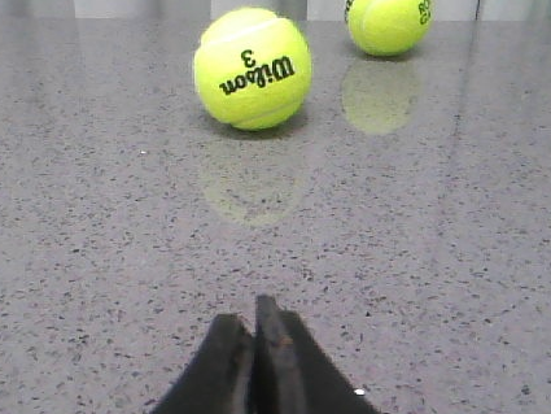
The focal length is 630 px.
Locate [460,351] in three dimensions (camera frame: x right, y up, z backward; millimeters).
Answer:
(61, -48, -213)

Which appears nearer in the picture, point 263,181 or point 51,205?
point 51,205

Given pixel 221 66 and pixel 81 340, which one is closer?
pixel 81 340

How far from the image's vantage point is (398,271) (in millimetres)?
253

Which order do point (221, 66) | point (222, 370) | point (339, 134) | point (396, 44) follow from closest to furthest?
1. point (222, 370)
2. point (221, 66)
3. point (339, 134)
4. point (396, 44)

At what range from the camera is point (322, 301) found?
0.236 meters

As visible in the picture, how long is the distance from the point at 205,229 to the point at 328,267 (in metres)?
0.061

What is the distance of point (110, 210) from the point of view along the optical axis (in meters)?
0.296

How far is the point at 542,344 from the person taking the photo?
21.7cm

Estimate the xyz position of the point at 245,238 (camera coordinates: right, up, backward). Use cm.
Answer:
(-1.3, -1.3, -27.5)

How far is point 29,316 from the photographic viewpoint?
0.746ft

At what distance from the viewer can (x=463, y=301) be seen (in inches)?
9.32

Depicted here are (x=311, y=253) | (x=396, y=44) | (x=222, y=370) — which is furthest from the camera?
(x=396, y=44)

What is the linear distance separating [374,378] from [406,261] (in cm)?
7.1

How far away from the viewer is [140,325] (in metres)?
0.223

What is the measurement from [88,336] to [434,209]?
16.6cm

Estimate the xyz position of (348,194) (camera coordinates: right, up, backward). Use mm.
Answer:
(35, 6, -311)

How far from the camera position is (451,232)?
11.03 inches

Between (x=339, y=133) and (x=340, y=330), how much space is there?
0.595ft

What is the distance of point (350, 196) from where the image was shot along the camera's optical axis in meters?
0.310

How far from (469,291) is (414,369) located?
5.1 cm

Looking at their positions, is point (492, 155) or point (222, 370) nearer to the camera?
point (222, 370)

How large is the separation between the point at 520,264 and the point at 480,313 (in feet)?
0.131
